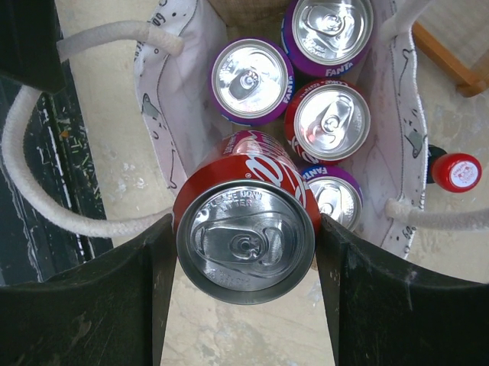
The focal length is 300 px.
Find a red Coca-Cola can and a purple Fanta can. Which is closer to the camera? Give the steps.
Red Coca-Cola can: at (247, 216), depth ≈ 12.3 cm
Purple Fanta can: at (326, 33), depth ≈ 20.2 cm
Comparison: 12.3 < 20.2
Closer: red Coca-Cola can
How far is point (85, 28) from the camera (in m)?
0.317
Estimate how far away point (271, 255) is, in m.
0.126
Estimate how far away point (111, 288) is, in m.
0.072
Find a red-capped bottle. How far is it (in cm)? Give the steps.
Pixel: (455, 171)
Endpoints: (448, 190), (457, 153)
Span in the image = sqrt((457 - 448)^2 + (190 - 153)^2) = 38 px
Real span ≈ 3.3 cm
Depth = focal length * real span / span in the image = 300 * 3.3 / 38 = 26.1 cm
